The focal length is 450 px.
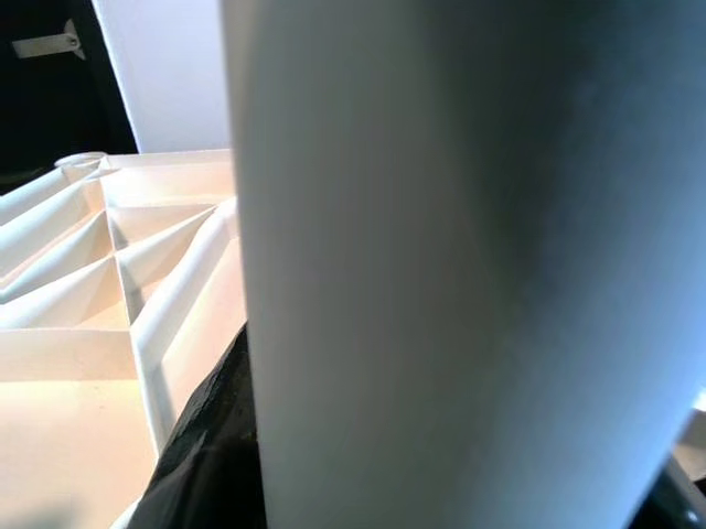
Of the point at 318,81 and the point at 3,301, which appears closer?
the point at 318,81

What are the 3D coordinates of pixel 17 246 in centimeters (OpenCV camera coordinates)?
(-23.9, -1.0, 31.7)

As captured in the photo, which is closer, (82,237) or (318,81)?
(318,81)

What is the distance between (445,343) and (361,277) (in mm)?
14

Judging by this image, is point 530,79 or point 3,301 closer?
point 530,79

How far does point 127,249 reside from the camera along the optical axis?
268mm

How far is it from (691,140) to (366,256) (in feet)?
0.121

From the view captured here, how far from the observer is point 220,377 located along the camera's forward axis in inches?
2.63

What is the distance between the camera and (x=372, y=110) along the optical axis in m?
0.051

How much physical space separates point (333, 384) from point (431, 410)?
0.046ft

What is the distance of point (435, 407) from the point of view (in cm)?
6.1

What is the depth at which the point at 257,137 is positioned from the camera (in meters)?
0.046

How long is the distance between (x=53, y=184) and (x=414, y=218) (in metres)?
0.460

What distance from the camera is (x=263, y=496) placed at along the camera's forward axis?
66mm

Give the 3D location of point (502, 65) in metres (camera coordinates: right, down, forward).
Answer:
(0.016, -0.020, 0.047)

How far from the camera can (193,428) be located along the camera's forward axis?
0.062 m

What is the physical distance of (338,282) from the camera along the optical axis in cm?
5.8

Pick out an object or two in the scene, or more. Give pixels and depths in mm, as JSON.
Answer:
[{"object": "leg", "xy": [440, 265], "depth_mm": 54}]
